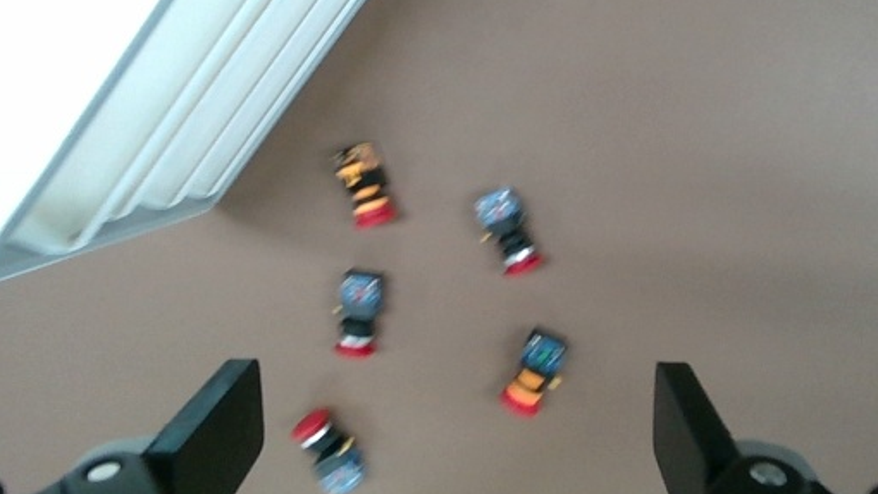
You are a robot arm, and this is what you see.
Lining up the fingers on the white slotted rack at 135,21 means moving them 185 mm to the left and 113 mm up.
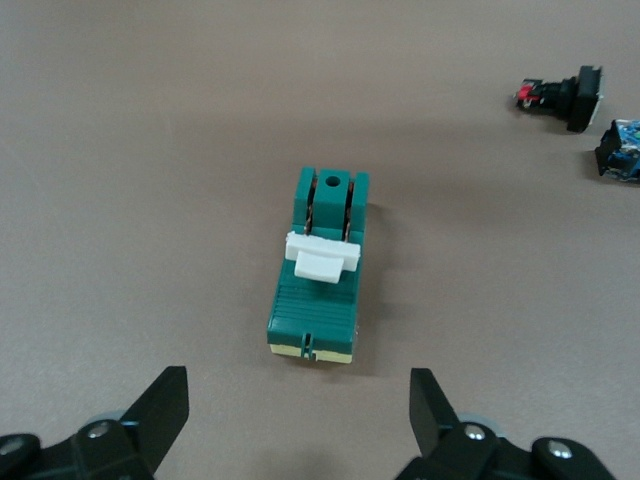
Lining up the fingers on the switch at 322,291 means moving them 10 mm to the right and 35 mm up.
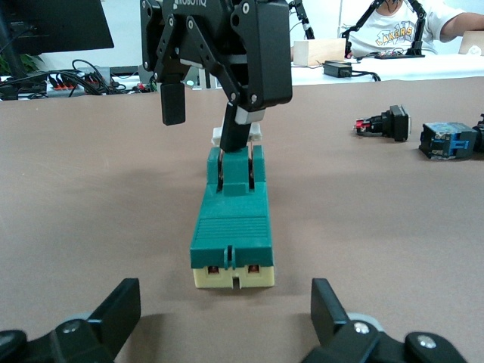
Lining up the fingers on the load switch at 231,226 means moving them 3 mm to the right and 39 mm up.
